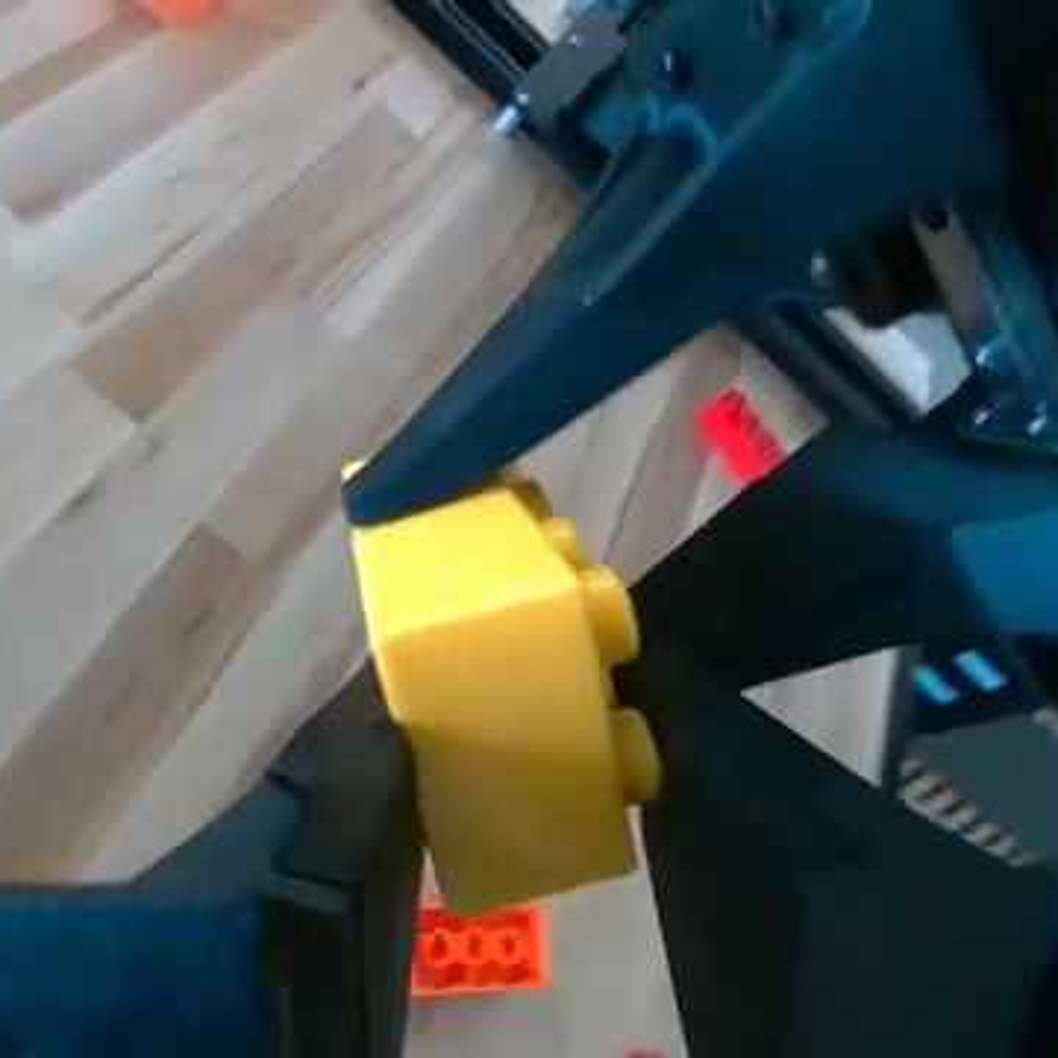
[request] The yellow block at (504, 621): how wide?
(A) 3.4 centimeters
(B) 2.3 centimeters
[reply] B
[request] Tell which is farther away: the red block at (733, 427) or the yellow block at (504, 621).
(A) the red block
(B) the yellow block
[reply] A
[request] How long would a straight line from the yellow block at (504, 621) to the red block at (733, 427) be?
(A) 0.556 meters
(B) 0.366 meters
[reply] A
